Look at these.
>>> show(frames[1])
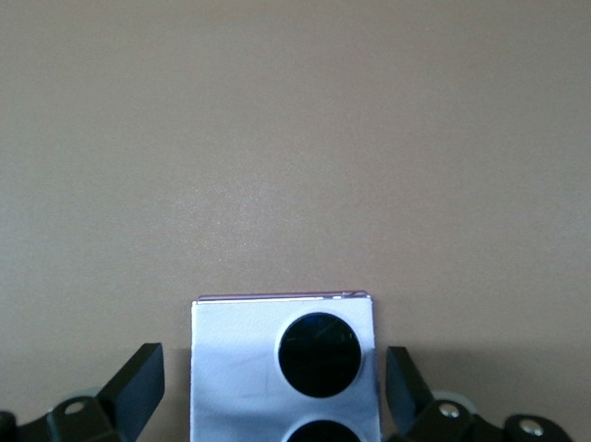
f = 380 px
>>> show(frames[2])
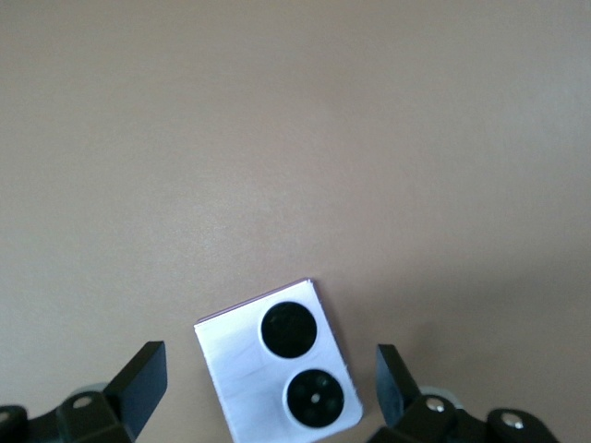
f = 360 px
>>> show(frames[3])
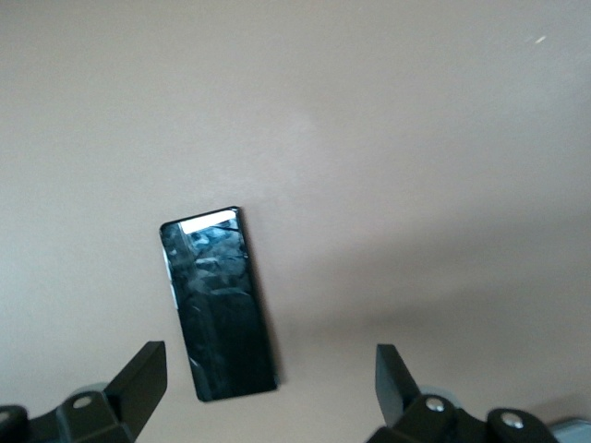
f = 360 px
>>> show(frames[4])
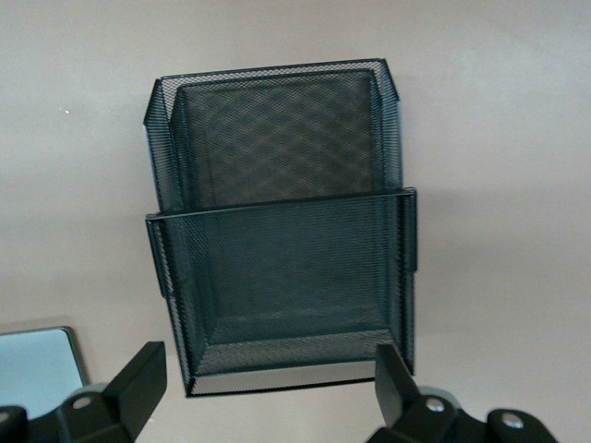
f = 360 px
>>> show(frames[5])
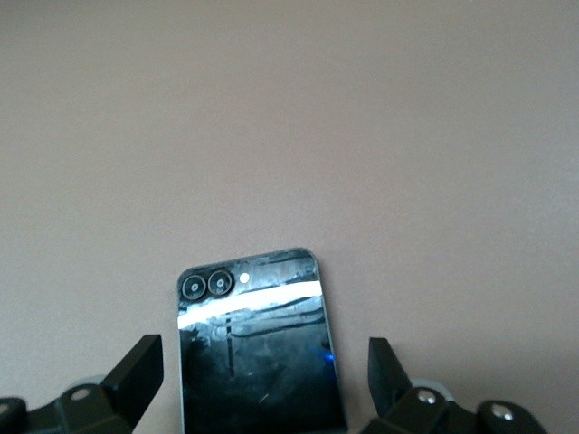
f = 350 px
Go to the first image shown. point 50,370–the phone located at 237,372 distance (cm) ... 9.0
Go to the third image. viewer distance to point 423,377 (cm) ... 29.8
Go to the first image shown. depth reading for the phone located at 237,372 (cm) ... 15.2
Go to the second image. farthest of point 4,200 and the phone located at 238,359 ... point 4,200
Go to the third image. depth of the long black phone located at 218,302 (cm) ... 30.2
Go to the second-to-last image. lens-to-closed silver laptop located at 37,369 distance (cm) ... 52.6
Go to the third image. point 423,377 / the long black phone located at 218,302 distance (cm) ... 18.3
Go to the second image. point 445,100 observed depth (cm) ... 23.3
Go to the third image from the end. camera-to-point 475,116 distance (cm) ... 28.9
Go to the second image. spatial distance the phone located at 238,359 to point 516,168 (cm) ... 20.6
